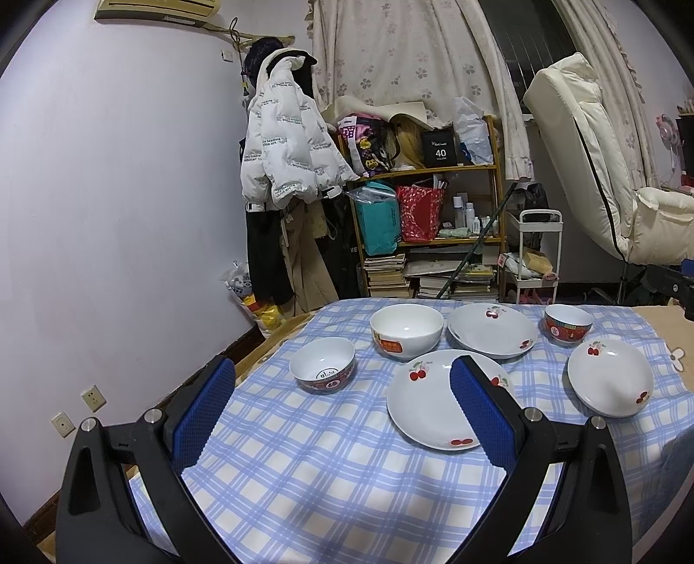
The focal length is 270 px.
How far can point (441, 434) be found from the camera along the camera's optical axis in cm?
29.2

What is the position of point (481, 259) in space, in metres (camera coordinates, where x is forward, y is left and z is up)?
(1.159, -0.662, 0.111)

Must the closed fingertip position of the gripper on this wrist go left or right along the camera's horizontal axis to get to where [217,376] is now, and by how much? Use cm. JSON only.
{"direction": "left", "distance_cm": 4.5}

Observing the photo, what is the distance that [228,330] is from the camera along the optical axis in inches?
50.06

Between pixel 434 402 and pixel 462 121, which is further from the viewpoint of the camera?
pixel 462 121

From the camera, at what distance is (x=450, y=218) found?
1.219m

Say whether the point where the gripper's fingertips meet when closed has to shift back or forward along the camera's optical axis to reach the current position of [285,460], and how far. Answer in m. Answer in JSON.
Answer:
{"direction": "forward", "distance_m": 0.166}

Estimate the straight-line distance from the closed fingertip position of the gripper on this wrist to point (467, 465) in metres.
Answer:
0.263

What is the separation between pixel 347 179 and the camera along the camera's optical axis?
109.8cm

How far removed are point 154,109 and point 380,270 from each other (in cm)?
135.7

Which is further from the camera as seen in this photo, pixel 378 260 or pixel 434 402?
pixel 378 260

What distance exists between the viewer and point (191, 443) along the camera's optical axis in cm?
6.2

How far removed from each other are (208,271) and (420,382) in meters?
1.108

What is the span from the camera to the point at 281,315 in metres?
1.278

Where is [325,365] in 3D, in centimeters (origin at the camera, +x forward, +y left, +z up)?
(47.1, 3.2, -15.2)

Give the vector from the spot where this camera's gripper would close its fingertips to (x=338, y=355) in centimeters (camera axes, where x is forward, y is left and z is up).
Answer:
(34.4, 0.9, -9.9)

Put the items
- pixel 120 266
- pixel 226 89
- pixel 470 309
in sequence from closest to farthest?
pixel 470 309 < pixel 120 266 < pixel 226 89

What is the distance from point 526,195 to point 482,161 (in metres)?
0.252

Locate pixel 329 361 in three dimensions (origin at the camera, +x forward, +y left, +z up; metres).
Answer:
(0.475, 0.025, -0.145)

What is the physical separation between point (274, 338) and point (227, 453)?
41.6cm

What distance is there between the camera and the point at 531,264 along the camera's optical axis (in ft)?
2.835

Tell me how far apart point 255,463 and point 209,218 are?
3.775ft

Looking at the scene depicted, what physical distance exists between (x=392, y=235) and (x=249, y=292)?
0.710m

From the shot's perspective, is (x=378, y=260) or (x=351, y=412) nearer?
(x=351, y=412)

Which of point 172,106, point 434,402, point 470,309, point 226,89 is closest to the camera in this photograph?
point 434,402

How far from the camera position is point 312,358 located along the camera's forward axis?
47.1cm

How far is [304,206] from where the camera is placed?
1.219 m
